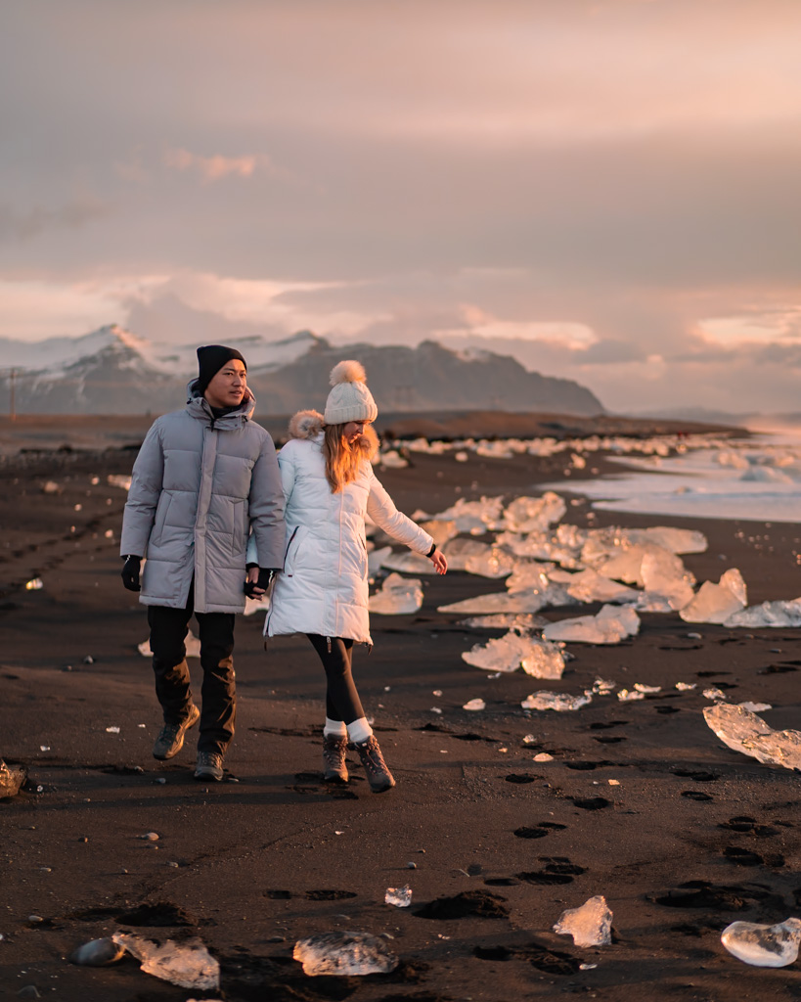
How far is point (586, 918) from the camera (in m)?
3.225
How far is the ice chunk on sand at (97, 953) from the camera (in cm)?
295.1
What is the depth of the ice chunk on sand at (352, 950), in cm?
298.6
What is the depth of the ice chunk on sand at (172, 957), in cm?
293.2
